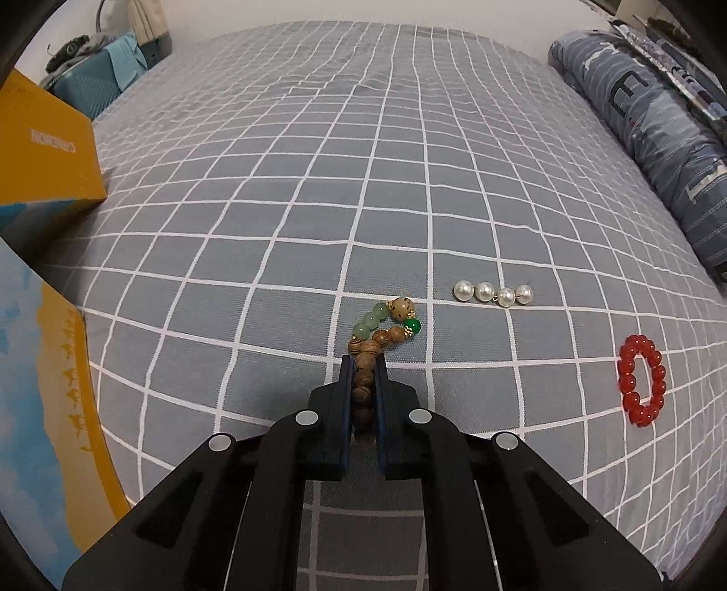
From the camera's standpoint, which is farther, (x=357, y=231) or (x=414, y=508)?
(x=357, y=231)

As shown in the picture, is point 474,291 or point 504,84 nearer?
point 474,291

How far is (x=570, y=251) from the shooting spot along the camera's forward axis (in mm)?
183

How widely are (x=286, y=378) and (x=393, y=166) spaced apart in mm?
192

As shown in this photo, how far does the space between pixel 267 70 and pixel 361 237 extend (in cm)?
53.4

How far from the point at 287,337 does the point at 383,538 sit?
0.364 feet

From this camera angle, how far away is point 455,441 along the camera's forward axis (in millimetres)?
66

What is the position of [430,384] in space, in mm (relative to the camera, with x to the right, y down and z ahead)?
(34, 42, 128)

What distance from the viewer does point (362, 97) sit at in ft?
1.055

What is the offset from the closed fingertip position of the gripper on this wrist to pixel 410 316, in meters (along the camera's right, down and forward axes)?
(0.025, -0.026, 0.011)

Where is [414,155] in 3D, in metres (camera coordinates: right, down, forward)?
(0.051, -0.136, 0.237)

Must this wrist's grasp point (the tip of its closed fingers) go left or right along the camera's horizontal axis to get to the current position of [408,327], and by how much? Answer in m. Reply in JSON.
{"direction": "right", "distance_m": 0.024}

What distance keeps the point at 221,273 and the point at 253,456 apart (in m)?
0.122

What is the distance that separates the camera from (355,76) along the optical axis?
375mm

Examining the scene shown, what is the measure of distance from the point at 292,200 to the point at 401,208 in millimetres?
81

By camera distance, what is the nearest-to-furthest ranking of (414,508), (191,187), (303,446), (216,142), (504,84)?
(303,446)
(414,508)
(191,187)
(216,142)
(504,84)

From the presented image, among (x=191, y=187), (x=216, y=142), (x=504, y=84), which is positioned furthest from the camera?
(x=504, y=84)

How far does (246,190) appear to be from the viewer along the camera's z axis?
0.201 metres

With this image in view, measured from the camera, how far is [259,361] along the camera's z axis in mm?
130

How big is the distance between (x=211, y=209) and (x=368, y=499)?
0.217 meters

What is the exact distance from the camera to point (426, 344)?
0.455 feet

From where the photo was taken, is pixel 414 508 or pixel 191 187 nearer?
pixel 414 508

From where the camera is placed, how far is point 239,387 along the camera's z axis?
0.401 ft

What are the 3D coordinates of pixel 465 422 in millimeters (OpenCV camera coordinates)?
(50, 59, 118)

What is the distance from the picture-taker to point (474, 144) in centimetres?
26.4

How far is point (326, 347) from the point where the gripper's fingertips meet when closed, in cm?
2.1

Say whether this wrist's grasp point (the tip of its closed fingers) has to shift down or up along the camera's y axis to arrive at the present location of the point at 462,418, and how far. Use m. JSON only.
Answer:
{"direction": "down", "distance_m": 0.023}
